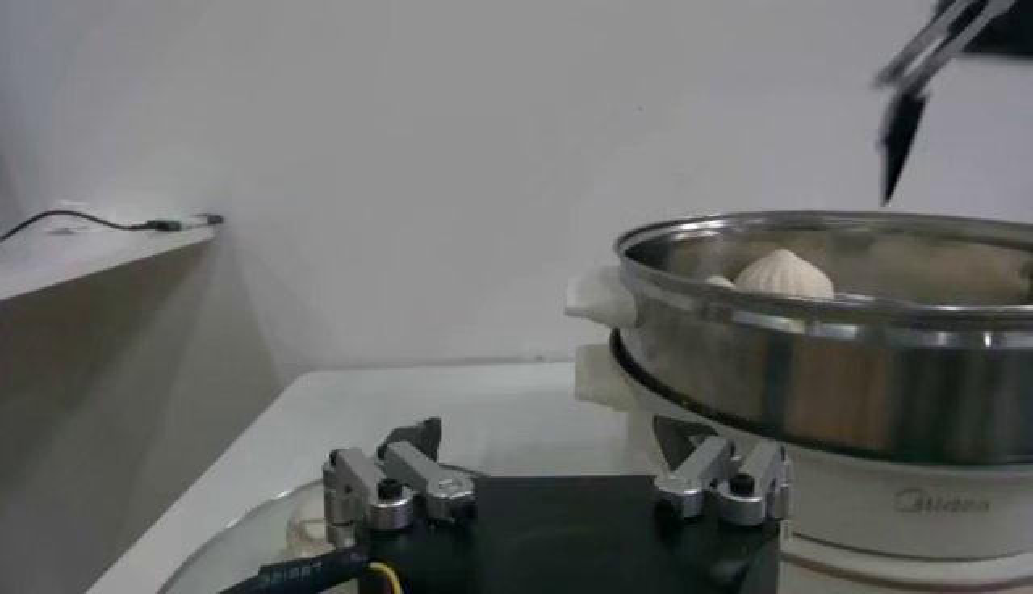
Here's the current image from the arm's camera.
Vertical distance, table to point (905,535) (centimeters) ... 11
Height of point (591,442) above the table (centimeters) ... 0
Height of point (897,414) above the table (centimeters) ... 18
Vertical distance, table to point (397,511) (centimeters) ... 21
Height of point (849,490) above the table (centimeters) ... 13
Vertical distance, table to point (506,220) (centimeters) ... 19
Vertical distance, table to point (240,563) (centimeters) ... 0
